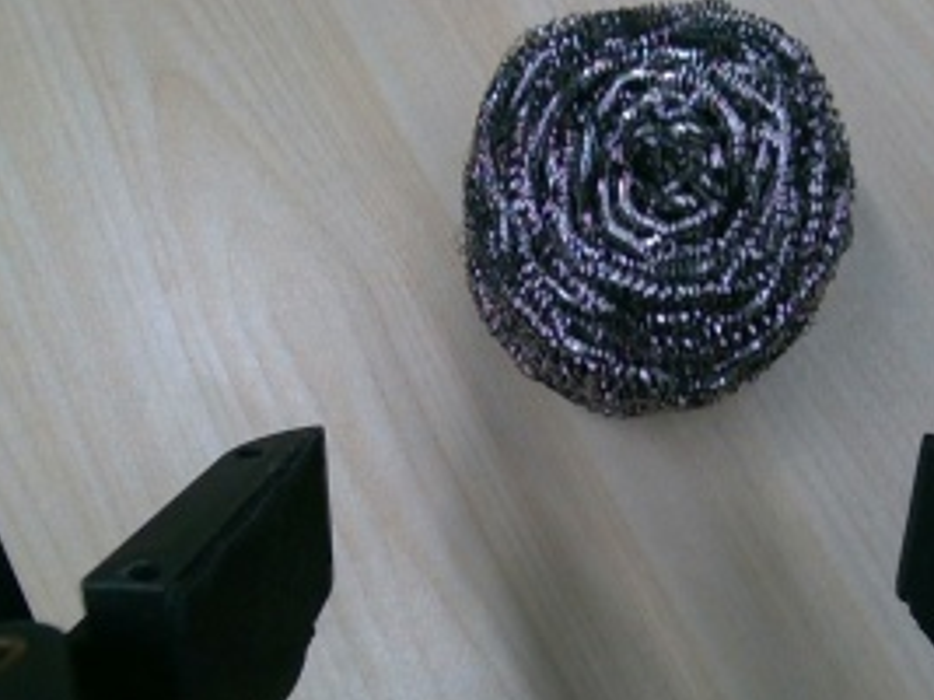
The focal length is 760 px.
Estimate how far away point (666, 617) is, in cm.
13.3
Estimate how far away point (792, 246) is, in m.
0.102
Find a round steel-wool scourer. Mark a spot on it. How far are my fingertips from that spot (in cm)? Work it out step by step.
Where the fingertips would meet: at (601, 456), depth ≈ 11.2 cm
Round steel-wool scourer: at (659, 169), depth ≈ 10.2 cm
Ahead = object depth - fingertip depth = 10.2 - 11.2 = -1.0 cm
Right of the fingertips ≈ 0.7 cm
Down from the fingertips ≈ -3.9 cm
Distance = √(ahead² + right² + down²) = √((-1.0)² + 0.7² + (-3.9)²) = 4.1 cm
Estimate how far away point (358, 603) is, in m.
0.138
